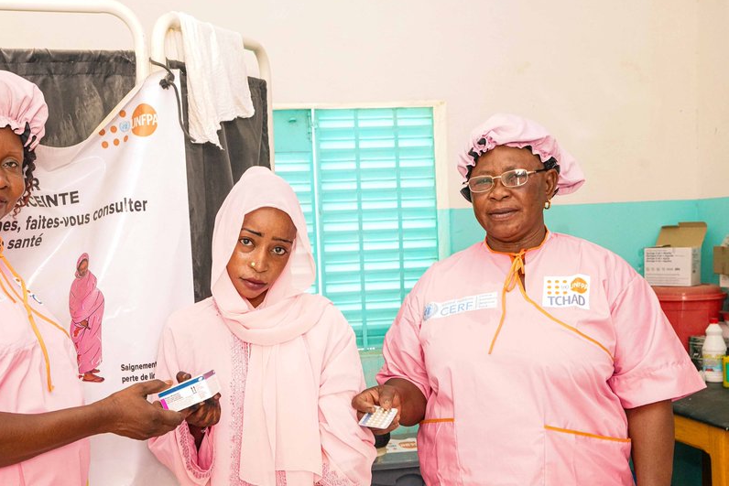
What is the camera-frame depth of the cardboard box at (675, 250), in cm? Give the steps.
Edge pixels: (678, 223), (678, 286)
Actual size across the view ~ 31.3 cm
Apparent size = 286 - 223 = 63 px
Focal length ~ 690 px
Distance = focal length * actual size / apparent size = 690 * 31.3 / 63 = 342.8 cm
